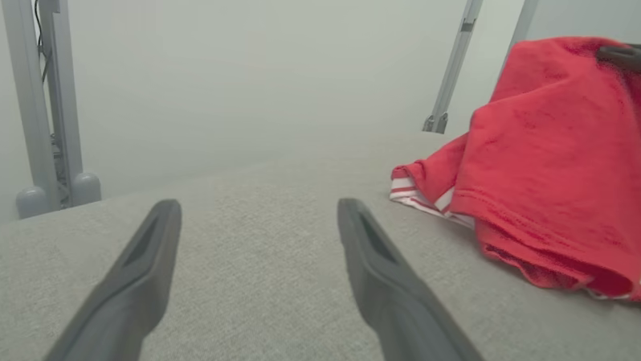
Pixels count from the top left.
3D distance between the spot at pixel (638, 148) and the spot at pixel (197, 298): 299mm
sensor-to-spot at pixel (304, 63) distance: 765mm
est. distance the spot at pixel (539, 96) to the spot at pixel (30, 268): 361mm
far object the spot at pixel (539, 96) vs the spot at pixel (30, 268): The spot at pixel (539, 96)
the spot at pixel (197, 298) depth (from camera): 199mm
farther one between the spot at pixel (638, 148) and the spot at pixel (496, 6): The spot at pixel (496, 6)
